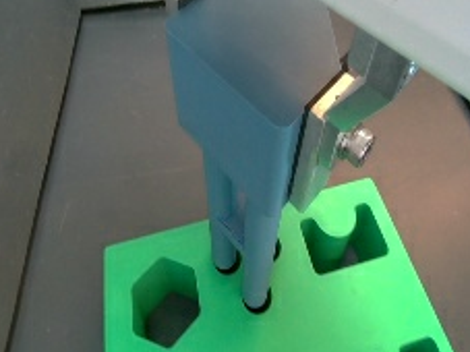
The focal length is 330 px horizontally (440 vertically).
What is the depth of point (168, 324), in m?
0.28
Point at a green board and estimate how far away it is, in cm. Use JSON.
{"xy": [350, 326], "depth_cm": 22.5}
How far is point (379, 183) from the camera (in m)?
0.34
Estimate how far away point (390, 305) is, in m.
0.23
